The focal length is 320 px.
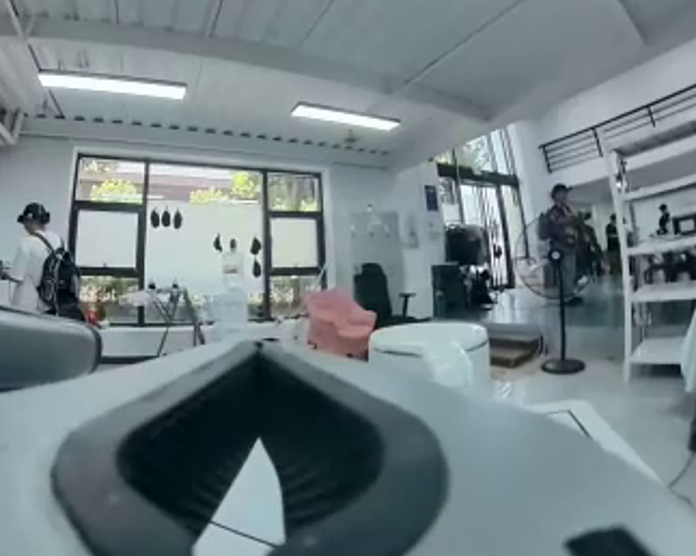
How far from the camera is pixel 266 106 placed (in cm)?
304.7

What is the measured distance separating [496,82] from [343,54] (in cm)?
177.8

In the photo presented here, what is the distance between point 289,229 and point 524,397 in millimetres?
3320

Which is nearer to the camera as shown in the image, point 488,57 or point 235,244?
point 488,57

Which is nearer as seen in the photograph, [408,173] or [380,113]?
[380,113]

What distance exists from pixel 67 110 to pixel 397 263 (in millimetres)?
4552

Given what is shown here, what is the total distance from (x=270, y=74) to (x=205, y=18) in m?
0.715

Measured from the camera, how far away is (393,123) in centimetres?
304.7

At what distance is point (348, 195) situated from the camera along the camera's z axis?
464.6 cm

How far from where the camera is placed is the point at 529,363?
316.1 centimetres

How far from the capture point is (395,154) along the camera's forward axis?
484.0cm

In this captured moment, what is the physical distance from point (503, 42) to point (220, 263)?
12.825 ft

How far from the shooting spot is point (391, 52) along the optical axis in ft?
7.738

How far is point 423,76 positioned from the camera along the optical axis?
9.080 ft

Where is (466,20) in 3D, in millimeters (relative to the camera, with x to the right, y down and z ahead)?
(1019, -1848, 1995)

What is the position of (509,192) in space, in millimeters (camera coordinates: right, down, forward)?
(3254, -1525, 6283)

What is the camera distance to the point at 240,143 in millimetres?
3758

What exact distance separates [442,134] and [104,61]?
3991 millimetres

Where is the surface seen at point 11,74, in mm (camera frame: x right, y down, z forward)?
(-2928, -1646, 1510)

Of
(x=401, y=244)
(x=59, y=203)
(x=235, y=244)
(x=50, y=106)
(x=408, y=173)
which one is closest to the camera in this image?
(x=50, y=106)

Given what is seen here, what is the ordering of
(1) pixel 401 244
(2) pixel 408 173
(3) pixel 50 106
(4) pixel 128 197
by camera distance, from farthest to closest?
(2) pixel 408 173
(1) pixel 401 244
(4) pixel 128 197
(3) pixel 50 106

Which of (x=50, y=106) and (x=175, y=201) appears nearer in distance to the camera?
(x=50, y=106)

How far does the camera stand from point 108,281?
3.295 metres
